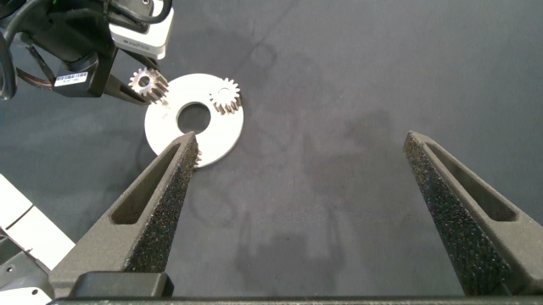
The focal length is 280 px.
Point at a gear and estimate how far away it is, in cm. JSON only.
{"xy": [225, 98], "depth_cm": 37.0}
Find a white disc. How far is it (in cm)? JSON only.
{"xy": [191, 87], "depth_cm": 39.6}
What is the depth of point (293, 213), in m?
0.349
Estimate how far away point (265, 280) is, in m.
0.331
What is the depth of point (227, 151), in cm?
37.0
